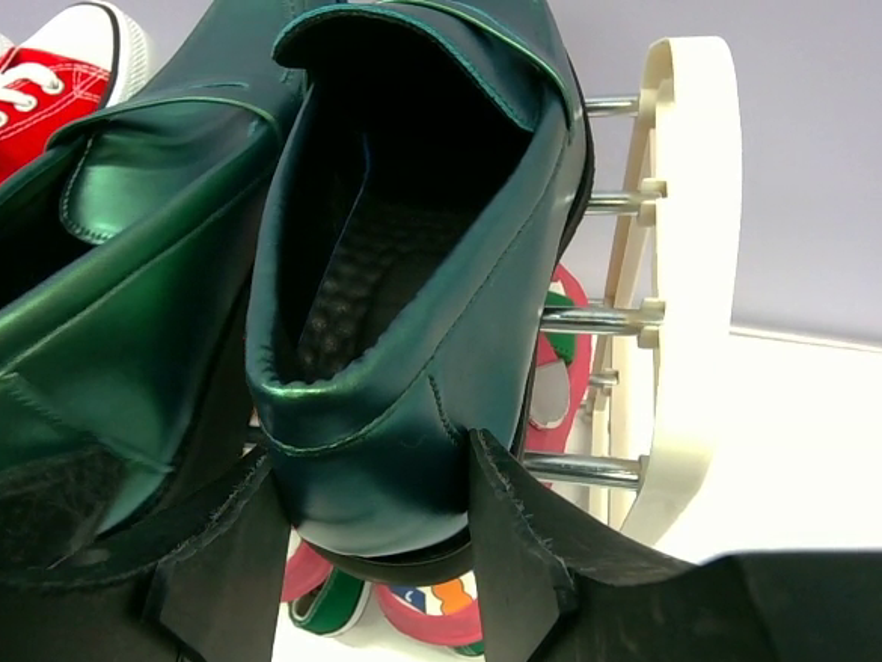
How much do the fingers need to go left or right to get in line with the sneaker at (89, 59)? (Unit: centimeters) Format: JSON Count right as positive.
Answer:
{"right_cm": -15.2}
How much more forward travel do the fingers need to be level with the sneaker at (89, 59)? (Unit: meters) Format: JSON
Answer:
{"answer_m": 0.229}
